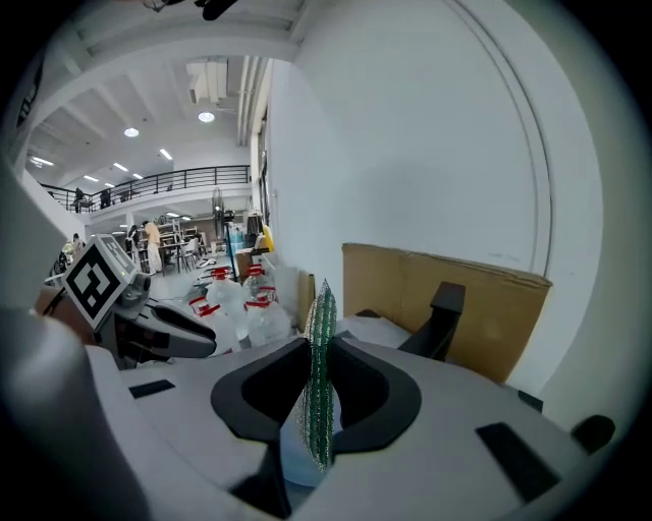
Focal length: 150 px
Relative to the camera, the spot at pixel column 315, row 293 sits at a depth of 1006 mm.
The spot at pixel column 261, row 310 lies at a distance from the scrubber at pixel column 322, row 356 of about 781 mm.
The scrubber at pixel column 322, row 356 sits 98 mm from the camera.
distance from the spot at pixel column 294, row 119 to the spot at pixel column 411, row 154 is roughly 1133 mm
The estimated depth of the spot at pixel column 395, row 305 from the camera is 405 mm.
The estimated depth of the spot at pixel column 411, row 154 from the camera is 320 mm.
The spot at pixel column 261, row 310 has a depth from the camera of 774 mm.
